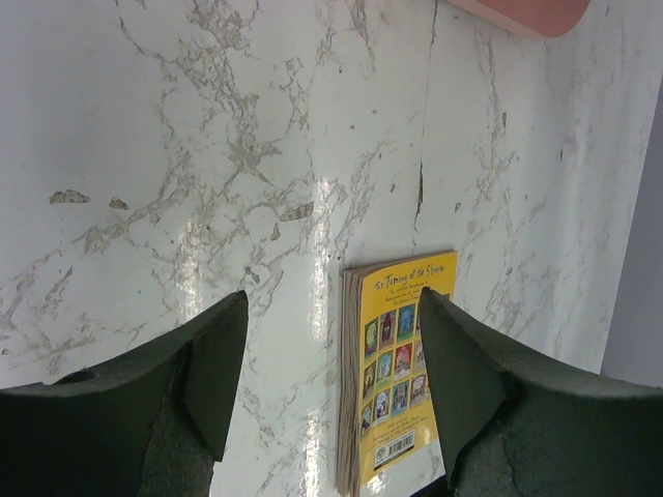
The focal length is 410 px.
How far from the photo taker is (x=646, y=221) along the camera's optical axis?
65.7cm

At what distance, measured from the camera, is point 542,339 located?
533mm

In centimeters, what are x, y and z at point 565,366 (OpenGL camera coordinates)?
(4.6, -2.4, -8.2)

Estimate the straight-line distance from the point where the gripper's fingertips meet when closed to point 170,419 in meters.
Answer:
0.08

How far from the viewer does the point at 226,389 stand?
0.12 m

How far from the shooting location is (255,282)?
25.9 cm

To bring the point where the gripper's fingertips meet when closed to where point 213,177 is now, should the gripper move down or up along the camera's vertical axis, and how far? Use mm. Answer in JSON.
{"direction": "up", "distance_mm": 60}

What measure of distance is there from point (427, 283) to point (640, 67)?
0.48 metres

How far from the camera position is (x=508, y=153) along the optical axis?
1.308ft

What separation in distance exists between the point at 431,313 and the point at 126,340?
172 mm

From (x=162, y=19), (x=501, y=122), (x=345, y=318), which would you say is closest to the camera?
(x=162, y=19)

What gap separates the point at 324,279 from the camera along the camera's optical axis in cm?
29.3

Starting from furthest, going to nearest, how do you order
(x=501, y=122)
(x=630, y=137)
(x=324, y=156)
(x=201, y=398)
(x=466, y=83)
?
1. (x=630, y=137)
2. (x=501, y=122)
3. (x=466, y=83)
4. (x=324, y=156)
5. (x=201, y=398)

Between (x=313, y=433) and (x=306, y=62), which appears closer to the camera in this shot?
(x=306, y=62)

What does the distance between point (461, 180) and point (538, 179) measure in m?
0.14

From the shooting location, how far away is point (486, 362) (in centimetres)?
8.3

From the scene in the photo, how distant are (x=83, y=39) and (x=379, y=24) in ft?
0.60

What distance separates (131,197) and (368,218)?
6.41 inches

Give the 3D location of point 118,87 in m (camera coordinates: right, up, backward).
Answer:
(-0.105, 0.078, -0.193)

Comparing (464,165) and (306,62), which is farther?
(464,165)

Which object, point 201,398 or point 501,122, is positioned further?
point 501,122

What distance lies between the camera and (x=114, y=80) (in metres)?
0.19

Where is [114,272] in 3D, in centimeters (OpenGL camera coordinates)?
(-11.5, -1.2, -20.9)

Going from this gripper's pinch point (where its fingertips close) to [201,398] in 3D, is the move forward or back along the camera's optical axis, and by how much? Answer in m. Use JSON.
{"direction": "back", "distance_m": 0.051}

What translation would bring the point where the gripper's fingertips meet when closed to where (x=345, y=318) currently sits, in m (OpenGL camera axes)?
(0.008, -0.033, -0.158)

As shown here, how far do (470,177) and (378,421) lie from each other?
23.3 centimetres

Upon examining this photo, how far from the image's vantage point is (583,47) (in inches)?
17.60
